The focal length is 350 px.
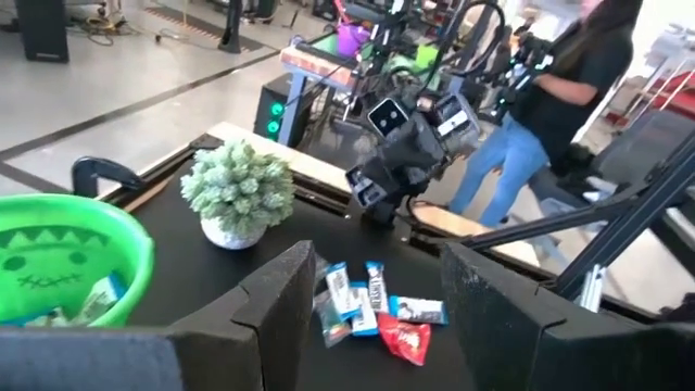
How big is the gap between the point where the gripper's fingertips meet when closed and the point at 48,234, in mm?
361

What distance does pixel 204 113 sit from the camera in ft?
8.860

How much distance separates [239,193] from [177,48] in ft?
12.843

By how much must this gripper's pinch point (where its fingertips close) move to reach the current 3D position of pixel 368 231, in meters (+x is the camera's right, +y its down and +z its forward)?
(0.024, 0.040, 0.521)

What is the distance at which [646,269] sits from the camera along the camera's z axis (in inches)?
101.53

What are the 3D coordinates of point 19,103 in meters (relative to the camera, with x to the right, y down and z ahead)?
(-1.975, -0.567, 2.081)

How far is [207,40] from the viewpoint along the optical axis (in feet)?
13.128

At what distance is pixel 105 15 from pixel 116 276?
4158 millimetres

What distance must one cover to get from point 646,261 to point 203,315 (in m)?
3.532

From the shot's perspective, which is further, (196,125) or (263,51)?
(263,51)

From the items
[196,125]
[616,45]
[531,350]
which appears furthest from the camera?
[196,125]

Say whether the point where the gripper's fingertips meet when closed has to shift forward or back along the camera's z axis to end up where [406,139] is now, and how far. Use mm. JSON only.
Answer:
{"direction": "forward", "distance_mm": 290}

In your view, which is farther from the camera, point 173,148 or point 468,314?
point 173,148

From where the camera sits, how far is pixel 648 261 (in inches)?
106.19

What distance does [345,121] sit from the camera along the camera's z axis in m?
2.755

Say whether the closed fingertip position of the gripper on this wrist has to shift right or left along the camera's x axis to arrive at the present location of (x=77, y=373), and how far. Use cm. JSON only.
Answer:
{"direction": "left", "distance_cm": 3.7}

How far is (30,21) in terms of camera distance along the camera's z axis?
2428mm

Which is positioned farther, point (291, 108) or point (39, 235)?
point (291, 108)

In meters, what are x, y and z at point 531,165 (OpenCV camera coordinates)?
(0.882, -0.160, 1.698)

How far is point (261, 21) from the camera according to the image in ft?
16.382

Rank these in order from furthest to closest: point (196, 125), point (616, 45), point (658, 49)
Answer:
point (658, 49) → point (196, 125) → point (616, 45)

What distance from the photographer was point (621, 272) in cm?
246.4

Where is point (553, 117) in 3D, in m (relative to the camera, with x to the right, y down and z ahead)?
(0.897, -0.356, 1.539)

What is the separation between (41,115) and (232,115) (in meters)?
1.178

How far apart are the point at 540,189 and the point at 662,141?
647 millimetres

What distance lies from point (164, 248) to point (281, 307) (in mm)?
469

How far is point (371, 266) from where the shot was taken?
21.27 inches
